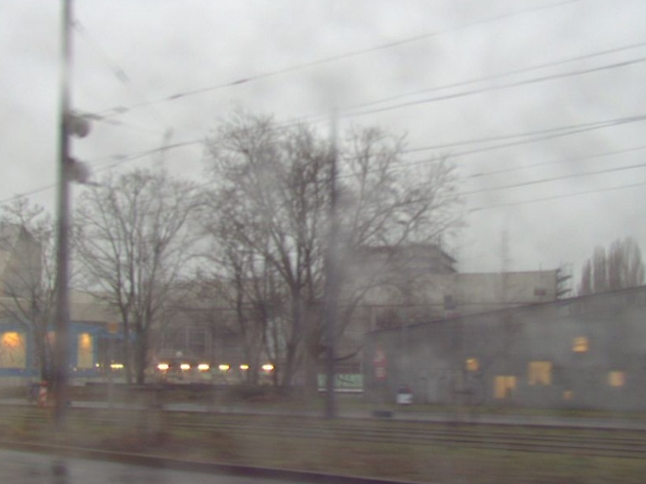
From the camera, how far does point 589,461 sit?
1373 centimetres

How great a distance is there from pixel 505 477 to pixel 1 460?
29.5 ft

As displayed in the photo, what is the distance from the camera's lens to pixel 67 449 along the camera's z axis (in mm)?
15801

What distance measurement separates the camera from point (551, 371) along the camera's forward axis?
4344 cm

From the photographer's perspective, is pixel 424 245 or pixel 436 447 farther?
pixel 424 245

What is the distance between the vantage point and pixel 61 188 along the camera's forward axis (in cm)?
1943

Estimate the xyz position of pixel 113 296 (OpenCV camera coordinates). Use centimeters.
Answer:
(-1494, 381, 5964)

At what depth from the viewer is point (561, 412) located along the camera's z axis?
42.6m

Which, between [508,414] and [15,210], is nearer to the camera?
[508,414]

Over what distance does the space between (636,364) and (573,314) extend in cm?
411

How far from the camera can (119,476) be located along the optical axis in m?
12.5

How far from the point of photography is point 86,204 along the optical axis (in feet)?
194

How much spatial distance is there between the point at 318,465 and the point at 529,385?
33.2 m

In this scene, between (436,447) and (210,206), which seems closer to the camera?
(436,447)

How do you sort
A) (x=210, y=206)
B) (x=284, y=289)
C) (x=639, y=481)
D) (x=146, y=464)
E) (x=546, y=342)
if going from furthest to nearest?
(x=284, y=289)
(x=210, y=206)
(x=546, y=342)
(x=146, y=464)
(x=639, y=481)

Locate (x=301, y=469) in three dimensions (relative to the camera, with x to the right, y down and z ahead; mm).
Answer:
(-319, 3386, 12619)

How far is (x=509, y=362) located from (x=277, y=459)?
82.8 feet

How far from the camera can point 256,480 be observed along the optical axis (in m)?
11.1

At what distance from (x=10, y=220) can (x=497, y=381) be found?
1423 inches

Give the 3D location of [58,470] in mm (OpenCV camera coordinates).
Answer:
(-4331, 3615, 13360)

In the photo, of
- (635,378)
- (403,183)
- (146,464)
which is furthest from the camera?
(403,183)

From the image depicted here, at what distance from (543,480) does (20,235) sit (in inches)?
2136

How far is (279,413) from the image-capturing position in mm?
45269
